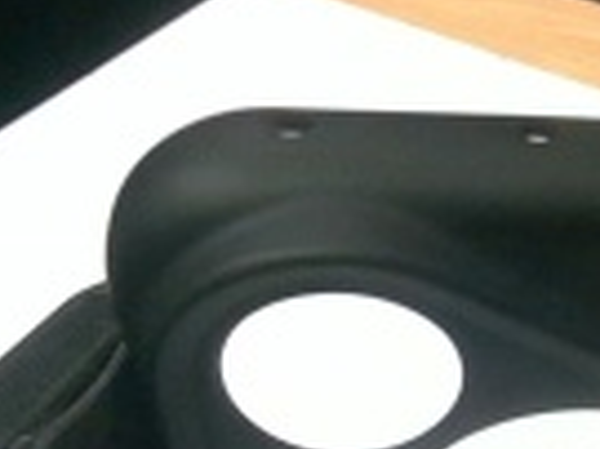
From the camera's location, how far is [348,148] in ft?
0.241

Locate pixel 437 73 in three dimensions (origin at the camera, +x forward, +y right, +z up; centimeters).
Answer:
(50.6, 7.3, 7.9)

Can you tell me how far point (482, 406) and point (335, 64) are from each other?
46.8 centimetres

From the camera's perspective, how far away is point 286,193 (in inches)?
2.82

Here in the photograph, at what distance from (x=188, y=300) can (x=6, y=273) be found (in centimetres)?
40.6

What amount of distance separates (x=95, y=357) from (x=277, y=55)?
0.480m

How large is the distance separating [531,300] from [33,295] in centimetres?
39.8

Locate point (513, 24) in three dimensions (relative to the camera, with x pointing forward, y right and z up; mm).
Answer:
(557, 125, 117)

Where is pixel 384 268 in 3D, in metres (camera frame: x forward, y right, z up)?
(0.070, 0.006, -0.003)

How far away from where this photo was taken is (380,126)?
7.5cm

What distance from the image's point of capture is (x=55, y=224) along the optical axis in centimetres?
48.1

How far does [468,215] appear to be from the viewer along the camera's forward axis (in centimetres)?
6.9

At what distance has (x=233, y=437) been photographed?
82 millimetres

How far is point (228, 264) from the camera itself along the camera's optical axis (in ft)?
0.238

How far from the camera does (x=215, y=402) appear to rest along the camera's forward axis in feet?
0.262

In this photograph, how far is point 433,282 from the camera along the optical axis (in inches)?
2.76
